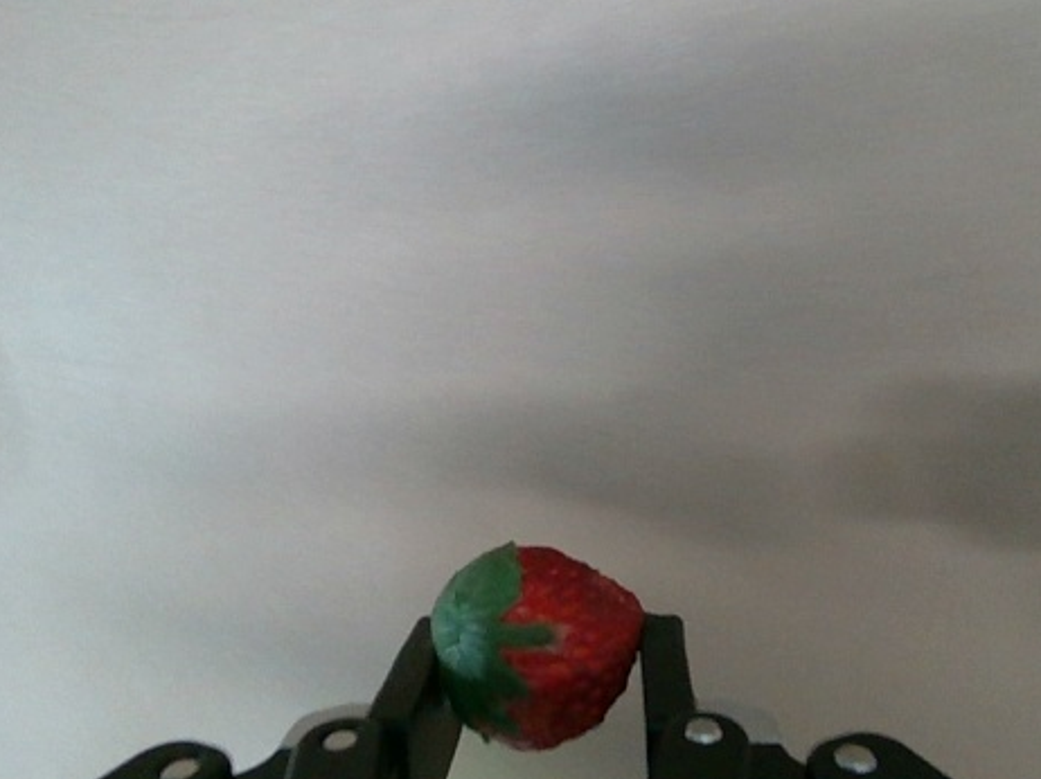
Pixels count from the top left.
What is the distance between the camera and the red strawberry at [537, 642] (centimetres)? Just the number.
13
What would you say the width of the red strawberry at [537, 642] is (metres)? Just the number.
0.03
